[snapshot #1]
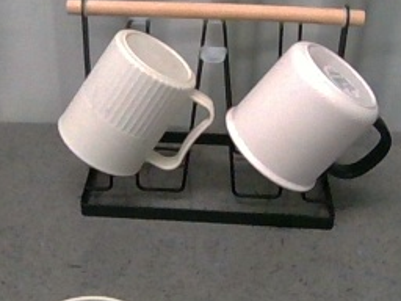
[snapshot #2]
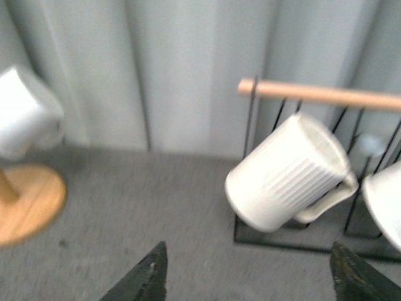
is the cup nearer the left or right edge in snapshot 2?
right
